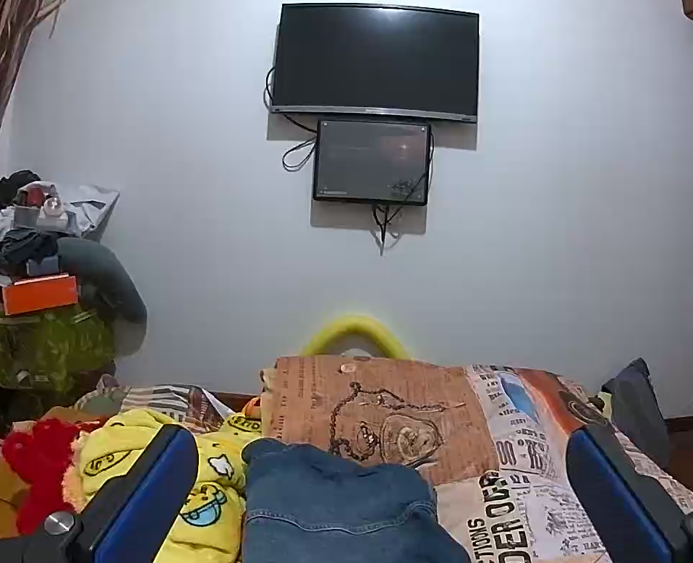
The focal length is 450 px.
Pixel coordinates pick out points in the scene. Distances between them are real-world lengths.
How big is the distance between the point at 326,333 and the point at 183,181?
2.625 ft

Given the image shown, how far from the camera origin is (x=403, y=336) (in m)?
1.656

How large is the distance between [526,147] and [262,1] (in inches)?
46.08

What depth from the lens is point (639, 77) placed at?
143.3 cm

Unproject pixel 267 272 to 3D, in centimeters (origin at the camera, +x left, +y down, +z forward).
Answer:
(29.5, -3.5, 164.0)

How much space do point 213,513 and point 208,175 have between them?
53.12 inches

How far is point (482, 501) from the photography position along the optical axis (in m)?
0.568

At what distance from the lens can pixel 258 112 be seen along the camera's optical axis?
1545mm

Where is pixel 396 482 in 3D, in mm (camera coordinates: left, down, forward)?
(-60, 256, 524)

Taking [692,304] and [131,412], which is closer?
[131,412]

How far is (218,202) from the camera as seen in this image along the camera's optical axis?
1606mm

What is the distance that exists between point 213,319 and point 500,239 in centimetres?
113.8

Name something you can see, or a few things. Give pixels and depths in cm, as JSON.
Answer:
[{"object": "folded blue denim garment", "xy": [345, 538], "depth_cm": 42.2}, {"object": "crumpled yellow cartoon-print garment", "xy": [171, 560], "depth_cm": 41.0}, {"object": "newspaper-print cover", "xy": [525, 560], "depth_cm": 42.5}, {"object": "cluttered stand", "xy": [41, 299], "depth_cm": 119.1}, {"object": "red plush toy", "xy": [41, 474], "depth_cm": 48.0}]

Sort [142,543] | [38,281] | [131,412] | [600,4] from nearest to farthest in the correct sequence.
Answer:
[142,543]
[131,412]
[38,281]
[600,4]

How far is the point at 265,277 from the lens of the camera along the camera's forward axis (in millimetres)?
1642

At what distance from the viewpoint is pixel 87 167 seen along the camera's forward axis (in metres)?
1.597

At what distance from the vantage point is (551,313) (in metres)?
1.615

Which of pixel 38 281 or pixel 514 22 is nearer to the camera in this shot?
pixel 38 281
